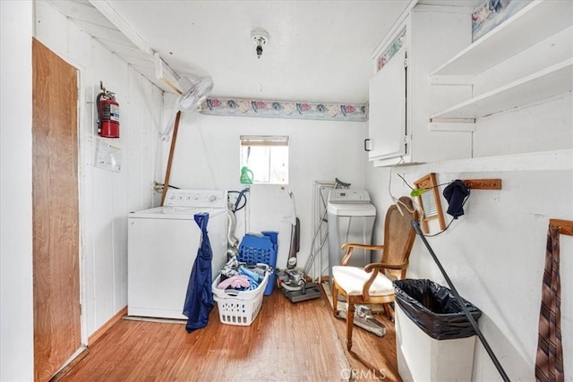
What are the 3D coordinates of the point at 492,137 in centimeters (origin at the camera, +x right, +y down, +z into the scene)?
(107, -28, 120)

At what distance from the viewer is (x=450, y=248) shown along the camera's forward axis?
55.8 inches

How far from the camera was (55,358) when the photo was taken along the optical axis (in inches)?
56.0

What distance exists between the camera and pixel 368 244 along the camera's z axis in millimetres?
2441

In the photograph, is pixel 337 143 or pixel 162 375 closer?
pixel 162 375

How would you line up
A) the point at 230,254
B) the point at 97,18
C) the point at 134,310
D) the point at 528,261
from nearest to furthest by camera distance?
the point at 528,261
the point at 97,18
the point at 134,310
the point at 230,254

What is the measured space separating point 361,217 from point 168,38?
2.26 metres

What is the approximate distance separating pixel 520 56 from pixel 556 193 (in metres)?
0.63

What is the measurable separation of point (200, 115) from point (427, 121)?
240 cm

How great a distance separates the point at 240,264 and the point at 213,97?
1.96 m

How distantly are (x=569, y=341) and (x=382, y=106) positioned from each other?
145 cm

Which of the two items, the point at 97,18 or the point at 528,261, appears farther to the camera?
the point at 97,18

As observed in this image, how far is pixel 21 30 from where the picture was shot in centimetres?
54

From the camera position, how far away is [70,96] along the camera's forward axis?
1495 mm

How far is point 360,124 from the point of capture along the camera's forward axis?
9.56ft

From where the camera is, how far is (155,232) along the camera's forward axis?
200 centimetres

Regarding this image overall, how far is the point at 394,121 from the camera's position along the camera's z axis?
1.50m

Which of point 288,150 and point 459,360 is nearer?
point 459,360

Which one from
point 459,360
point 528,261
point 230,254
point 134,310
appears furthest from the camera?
point 230,254

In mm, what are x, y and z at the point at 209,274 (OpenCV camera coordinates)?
(-655, 705, 1962)

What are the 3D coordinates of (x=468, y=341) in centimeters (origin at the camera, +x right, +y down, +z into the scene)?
(92, 76, 117)

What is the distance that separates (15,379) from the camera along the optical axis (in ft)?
1.71

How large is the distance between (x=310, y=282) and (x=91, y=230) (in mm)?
2173
